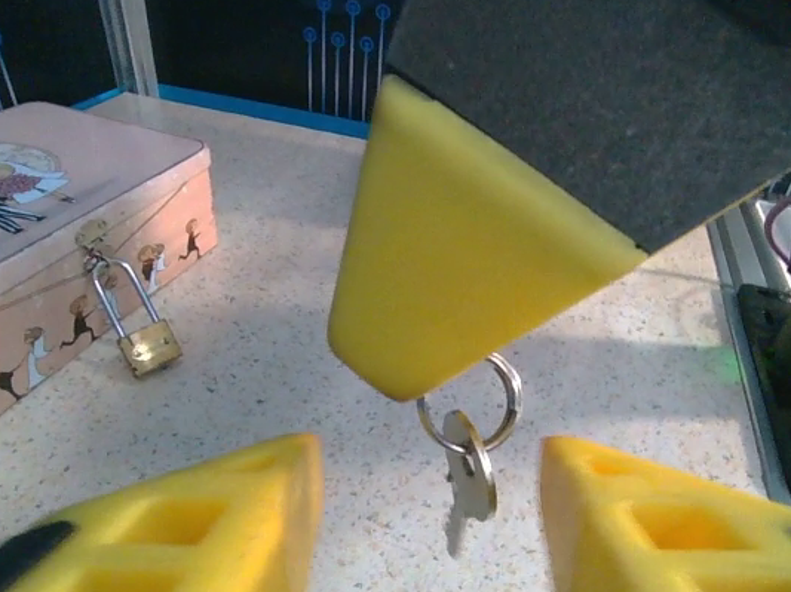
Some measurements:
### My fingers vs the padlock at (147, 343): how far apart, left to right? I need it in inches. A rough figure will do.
Left 7 in

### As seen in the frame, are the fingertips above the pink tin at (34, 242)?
No

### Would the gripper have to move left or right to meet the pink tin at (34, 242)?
Left

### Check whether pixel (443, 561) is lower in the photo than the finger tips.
Yes

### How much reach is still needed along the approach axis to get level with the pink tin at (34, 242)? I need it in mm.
208 mm

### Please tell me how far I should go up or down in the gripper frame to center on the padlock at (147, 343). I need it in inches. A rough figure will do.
Down 5 in

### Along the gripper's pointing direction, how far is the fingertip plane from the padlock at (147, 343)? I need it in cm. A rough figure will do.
21 cm

